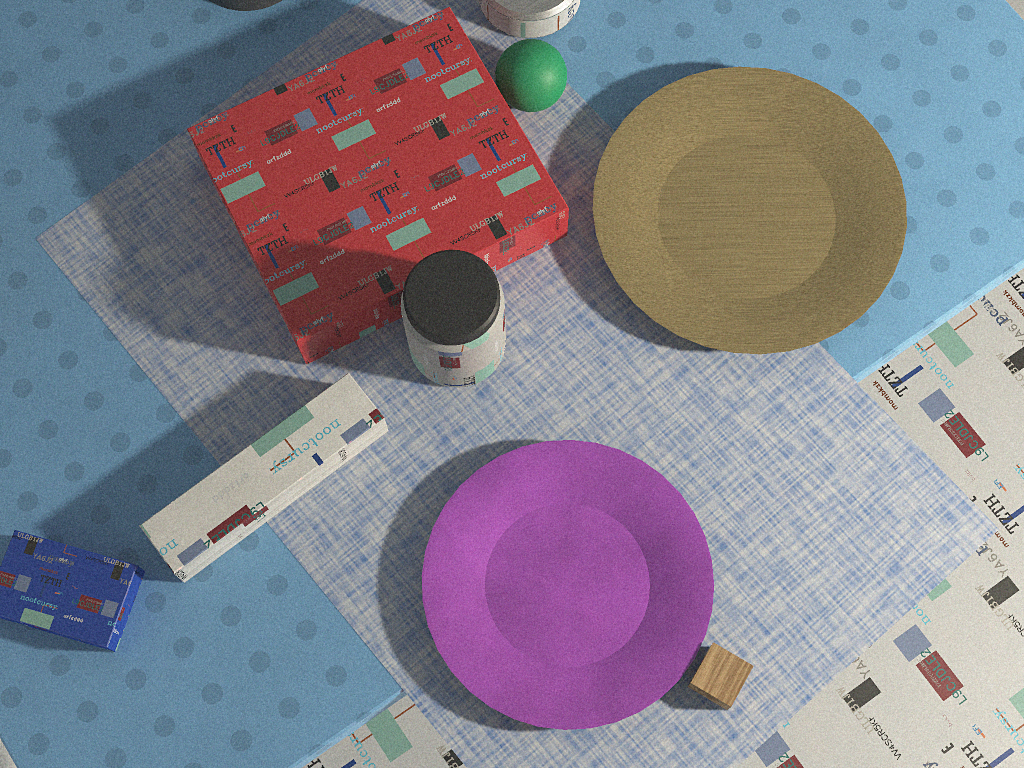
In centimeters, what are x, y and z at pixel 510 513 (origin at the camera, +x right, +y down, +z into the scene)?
(-0.1, 9.5, 111.5)

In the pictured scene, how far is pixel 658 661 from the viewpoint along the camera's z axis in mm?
1075

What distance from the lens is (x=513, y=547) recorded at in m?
1.110

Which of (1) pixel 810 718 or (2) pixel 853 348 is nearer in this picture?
(2) pixel 853 348

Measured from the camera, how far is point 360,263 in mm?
1126

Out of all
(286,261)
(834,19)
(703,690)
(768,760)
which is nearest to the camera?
(703,690)

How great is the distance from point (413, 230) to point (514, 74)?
15.1 cm

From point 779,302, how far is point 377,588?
37.2 cm

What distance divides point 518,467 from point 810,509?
0.217m

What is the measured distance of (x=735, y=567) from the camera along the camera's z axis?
1.108 metres

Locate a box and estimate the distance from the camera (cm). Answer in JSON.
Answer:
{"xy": [377, 179], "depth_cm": 114.7}

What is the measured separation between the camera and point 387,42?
46.57 inches

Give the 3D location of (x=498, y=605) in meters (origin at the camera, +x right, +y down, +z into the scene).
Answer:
(-0.010, 0.159, 1.097)

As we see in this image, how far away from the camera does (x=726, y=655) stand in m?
1.066

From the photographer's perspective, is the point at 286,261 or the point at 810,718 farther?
the point at 810,718

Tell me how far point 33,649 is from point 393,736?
0.692 metres

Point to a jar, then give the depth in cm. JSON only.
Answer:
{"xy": [454, 318], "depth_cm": 105.6}

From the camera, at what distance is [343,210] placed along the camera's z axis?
1.140 metres

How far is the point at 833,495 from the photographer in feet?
3.687
